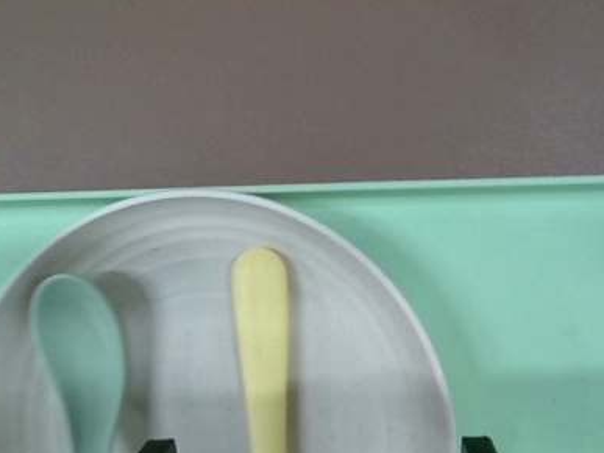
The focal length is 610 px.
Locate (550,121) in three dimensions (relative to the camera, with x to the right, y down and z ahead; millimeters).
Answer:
(101, -43, 238)

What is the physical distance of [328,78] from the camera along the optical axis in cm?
25.6

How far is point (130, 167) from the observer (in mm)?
271

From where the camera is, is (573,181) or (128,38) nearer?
(573,181)

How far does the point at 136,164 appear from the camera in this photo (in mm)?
271

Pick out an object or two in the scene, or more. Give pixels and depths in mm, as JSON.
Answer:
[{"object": "plate", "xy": [373, 375], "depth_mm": 245}, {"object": "spoon", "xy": [77, 369], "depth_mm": 253}, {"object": "fork", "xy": [264, 392], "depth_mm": 248}]

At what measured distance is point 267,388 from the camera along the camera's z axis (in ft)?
0.811

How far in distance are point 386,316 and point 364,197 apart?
0.049 m

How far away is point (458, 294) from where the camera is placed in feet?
0.794

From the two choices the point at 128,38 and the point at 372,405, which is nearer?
the point at 372,405

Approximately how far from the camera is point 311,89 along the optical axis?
0.257 meters

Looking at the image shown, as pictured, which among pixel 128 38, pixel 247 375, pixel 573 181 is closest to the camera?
pixel 573 181

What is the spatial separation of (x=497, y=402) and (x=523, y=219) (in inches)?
2.97

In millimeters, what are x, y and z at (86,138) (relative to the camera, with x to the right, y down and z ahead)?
(-94, -39, 275)

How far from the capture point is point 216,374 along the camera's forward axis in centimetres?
25.7

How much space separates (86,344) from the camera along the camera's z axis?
9.94 inches

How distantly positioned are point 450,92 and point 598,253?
3.49 inches

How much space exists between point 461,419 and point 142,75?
0.199 metres
